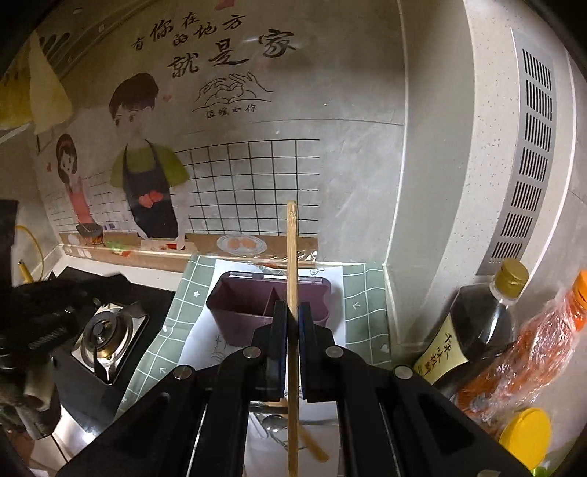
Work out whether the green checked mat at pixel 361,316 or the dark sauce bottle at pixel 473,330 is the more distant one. green checked mat
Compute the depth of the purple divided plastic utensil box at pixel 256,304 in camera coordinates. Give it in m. 0.40
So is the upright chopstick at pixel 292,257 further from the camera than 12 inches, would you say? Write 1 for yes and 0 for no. 0
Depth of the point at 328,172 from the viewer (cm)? 36
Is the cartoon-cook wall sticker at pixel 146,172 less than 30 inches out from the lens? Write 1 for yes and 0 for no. 1
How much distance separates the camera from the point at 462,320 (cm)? 17
